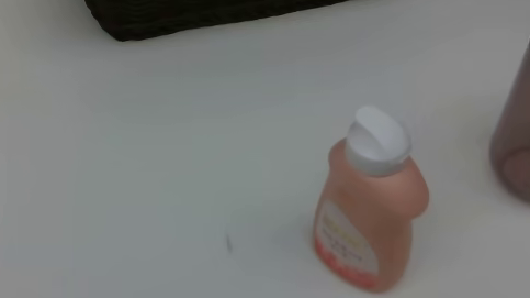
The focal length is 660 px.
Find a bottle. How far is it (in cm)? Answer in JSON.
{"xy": [375, 190], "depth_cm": 30.3}
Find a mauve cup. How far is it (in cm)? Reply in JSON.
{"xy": [517, 141], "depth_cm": 37.0}
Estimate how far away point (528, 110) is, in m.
0.349
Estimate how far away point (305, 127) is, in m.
0.443
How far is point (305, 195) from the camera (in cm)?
41.1
